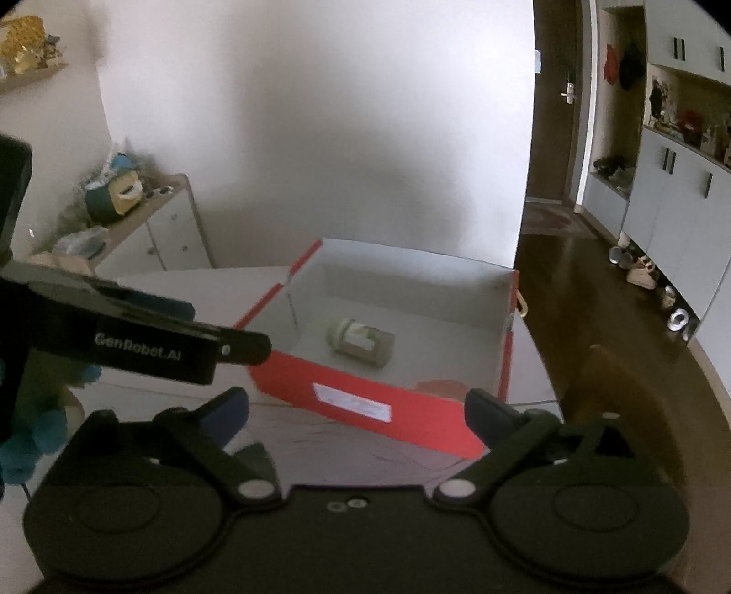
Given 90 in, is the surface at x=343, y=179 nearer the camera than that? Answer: yep
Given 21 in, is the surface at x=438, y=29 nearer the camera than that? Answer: nope
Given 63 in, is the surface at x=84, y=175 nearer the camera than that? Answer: yep
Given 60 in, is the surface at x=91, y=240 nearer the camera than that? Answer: yep
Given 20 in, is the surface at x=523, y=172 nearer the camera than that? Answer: nope
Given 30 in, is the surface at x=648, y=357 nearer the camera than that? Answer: nope
